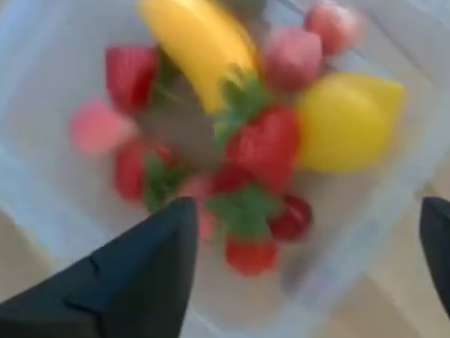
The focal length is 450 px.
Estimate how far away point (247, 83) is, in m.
0.201
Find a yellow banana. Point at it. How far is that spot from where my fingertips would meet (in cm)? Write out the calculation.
Where the fingertips would meet: at (322, 218), depth ≈ 10.9 cm
Yellow banana: at (195, 39), depth ≈ 20.6 cm
Forward = object depth - fingertip depth = 20.6 - 10.9 = 9.7 cm
Right of the fingertips ≈ -4.8 cm
Down from the fingertips ≈ -6.5 cm
Straight-line distance = √(forward² + right² + down²) = √(9.7² + (-4.8)² + (-6.5)²) = 12.6 cm
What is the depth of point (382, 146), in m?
0.194
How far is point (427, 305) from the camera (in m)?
0.223
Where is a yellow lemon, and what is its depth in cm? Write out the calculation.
Location: (346, 123)
Edges: (298, 122), (398, 122)
Size in pixels = 398 - 298 = 100 px
Real size ≈ 4.3 cm
Distance from the camera = focal length × real size / size in pixels = 450 × 4.3 / 100 = 19.4 cm
